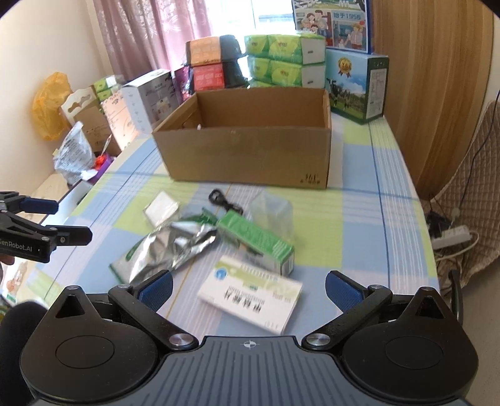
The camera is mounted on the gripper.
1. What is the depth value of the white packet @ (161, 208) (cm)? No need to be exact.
40cm
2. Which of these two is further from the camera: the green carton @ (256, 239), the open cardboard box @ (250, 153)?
the open cardboard box
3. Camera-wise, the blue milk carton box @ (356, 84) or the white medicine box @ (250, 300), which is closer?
the white medicine box
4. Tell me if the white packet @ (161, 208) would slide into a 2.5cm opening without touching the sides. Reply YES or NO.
NO
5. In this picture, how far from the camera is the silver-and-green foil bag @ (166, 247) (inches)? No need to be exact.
13in
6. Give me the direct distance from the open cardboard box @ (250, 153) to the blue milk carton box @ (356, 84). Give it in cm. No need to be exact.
39cm
